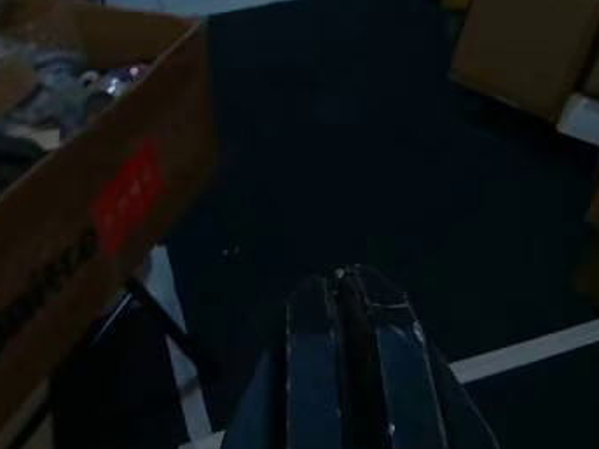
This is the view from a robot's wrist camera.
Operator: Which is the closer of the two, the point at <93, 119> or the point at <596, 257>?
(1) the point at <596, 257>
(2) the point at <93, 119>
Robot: 2
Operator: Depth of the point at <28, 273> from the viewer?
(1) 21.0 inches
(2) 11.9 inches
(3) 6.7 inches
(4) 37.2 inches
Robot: 1
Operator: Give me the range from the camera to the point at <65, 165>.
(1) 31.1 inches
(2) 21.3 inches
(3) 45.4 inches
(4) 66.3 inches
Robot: 2
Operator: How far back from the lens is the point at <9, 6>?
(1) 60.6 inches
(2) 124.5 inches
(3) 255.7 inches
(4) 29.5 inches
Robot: 4
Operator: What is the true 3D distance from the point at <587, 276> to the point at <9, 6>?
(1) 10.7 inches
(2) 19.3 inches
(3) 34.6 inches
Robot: 3
